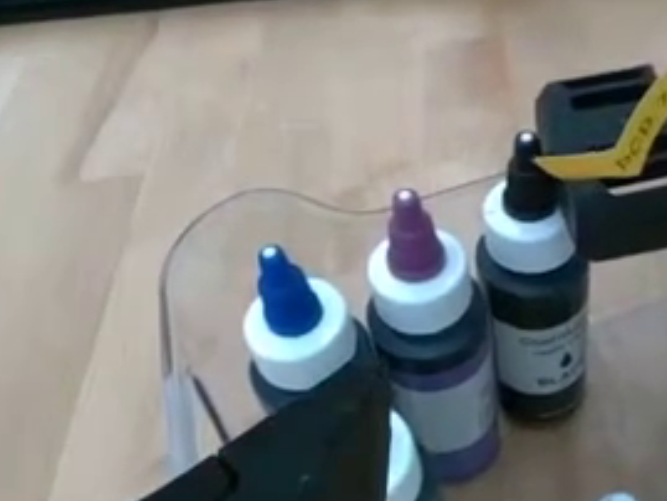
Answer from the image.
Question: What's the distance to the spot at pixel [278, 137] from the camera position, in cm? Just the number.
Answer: 42.1

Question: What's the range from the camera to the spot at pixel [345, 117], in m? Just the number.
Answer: 0.421

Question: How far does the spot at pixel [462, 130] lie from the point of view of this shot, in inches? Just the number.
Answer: 15.6

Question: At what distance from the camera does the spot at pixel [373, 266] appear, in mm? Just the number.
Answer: 219

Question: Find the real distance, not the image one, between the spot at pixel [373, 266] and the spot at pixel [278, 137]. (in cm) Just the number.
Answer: 21.4

